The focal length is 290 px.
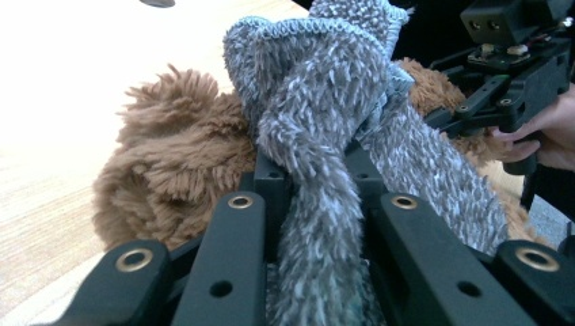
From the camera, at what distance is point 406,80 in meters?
0.132

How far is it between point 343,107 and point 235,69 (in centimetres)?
6.1

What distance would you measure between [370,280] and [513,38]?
20.3 centimetres

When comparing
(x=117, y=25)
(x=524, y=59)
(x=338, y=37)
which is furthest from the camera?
(x=117, y=25)

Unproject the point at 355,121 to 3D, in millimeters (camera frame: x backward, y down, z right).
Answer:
(-98, -14, 23)

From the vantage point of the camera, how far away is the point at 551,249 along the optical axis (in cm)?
6.1

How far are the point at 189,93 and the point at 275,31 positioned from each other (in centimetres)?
6.6

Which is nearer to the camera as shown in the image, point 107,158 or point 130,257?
point 130,257

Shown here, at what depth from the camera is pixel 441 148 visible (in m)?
0.138

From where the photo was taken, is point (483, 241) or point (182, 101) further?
point (182, 101)

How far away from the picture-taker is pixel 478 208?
120mm

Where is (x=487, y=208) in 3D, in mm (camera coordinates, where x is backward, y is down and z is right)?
(-120, 19, 83)

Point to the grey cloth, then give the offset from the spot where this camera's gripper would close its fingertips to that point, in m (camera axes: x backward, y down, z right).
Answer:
(319, 136), offset (0.021, -0.015, 0.000)

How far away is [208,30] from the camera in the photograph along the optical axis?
38.5cm

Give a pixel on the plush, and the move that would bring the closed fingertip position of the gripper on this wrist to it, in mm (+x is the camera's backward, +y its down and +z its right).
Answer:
(168, 163), offset (-10, -6, -60)

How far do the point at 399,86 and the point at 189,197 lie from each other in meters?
0.102

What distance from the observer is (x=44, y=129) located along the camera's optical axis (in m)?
0.216

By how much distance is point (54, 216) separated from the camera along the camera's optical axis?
0.179 m

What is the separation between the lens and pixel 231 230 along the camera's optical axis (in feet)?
0.216
